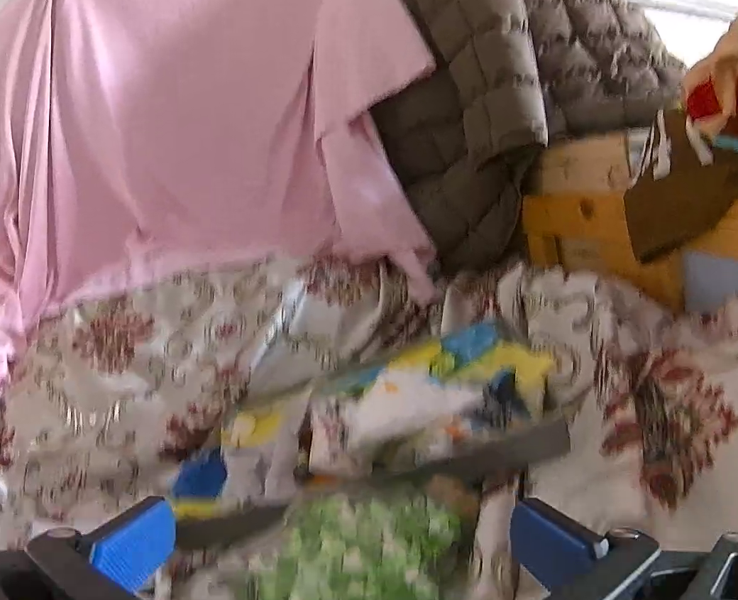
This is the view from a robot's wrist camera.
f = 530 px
sensor-to-spot at <485, 27> distance ... 68.0 centimetres
the spot at <49, 9> depth estimate ... 100.1 centimetres
greater camera distance (the tray near <479, 450>, the green cloth near <358, 578>) ... the tray
